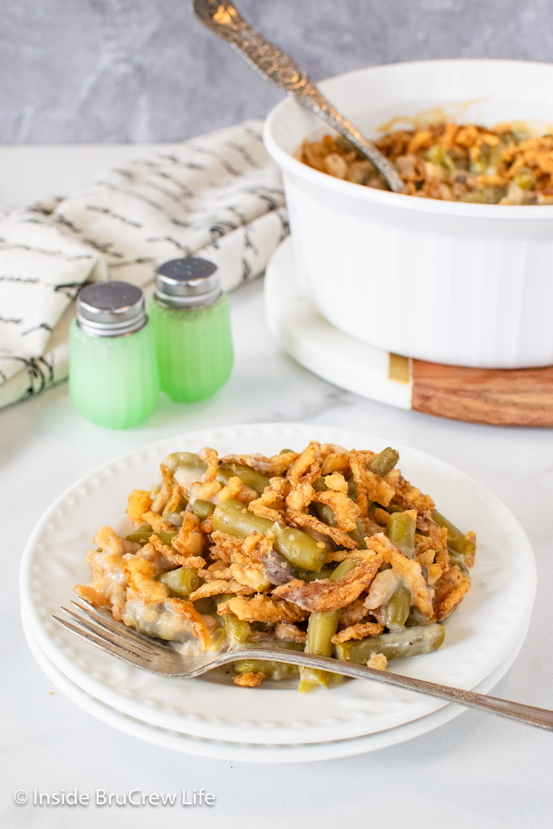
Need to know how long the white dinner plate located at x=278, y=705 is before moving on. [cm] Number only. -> 19.4
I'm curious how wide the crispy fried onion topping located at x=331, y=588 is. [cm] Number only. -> 1.2
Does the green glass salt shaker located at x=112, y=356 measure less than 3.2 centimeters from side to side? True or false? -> False.
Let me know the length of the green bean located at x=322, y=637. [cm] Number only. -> 5.1
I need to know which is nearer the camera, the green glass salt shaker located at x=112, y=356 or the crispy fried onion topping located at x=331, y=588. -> crispy fried onion topping
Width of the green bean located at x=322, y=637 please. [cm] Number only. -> 0.9
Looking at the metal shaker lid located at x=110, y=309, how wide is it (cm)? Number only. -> 3.3
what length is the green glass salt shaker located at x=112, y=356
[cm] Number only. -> 7.4
